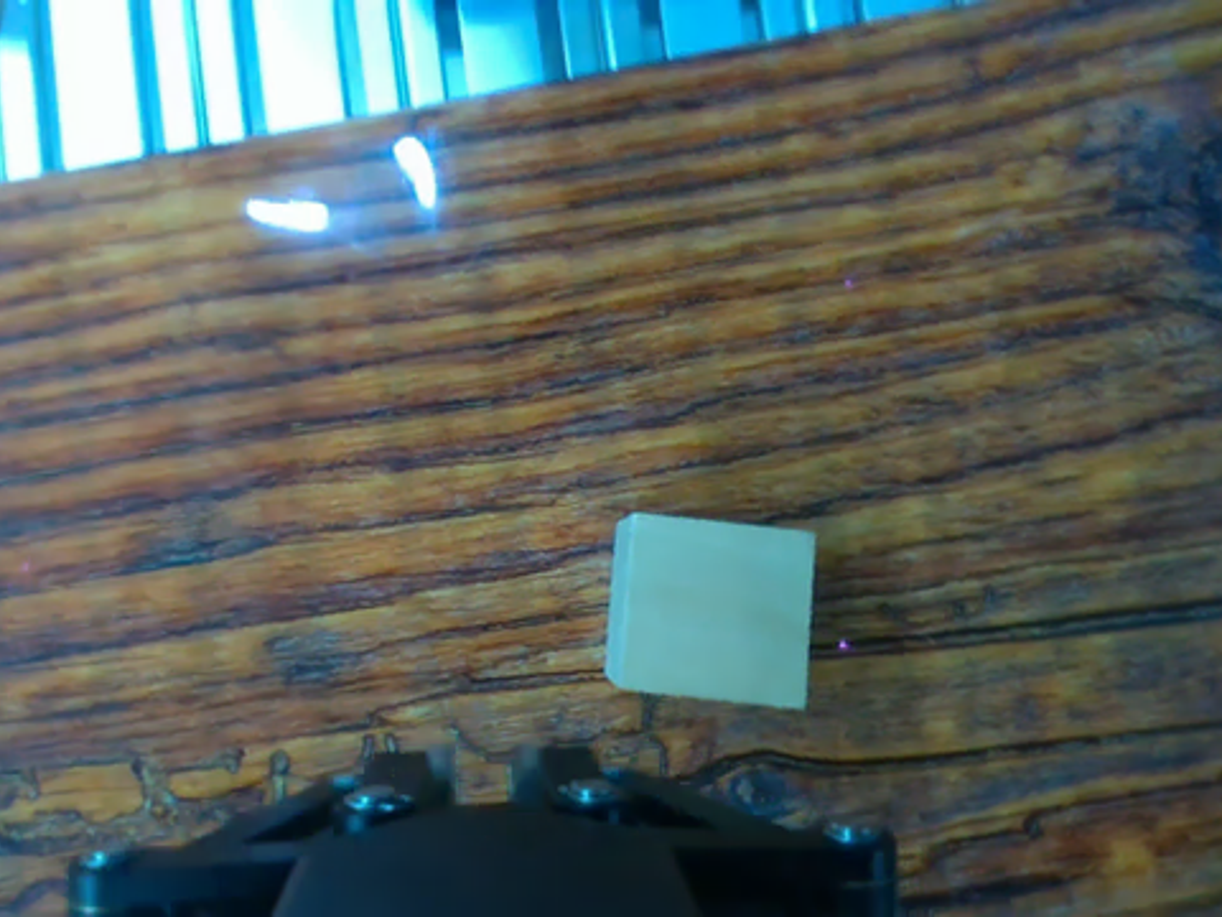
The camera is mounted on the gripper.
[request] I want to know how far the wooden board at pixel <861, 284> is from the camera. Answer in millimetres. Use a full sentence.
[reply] The wooden board at pixel <861, 284> sits 446 millimetres from the camera.
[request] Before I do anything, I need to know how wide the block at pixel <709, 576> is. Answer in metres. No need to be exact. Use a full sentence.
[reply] The true width of the block at pixel <709, 576> is 0.06 metres.
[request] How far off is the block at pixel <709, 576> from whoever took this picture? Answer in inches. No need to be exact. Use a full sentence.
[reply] The block at pixel <709, 576> lies at roughly 15 inches from the camera.
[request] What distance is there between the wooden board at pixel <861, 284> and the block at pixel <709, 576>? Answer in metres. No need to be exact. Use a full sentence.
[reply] A straight line from the wooden board at pixel <861, 284> to the block at pixel <709, 576> would be 0.14 metres long.
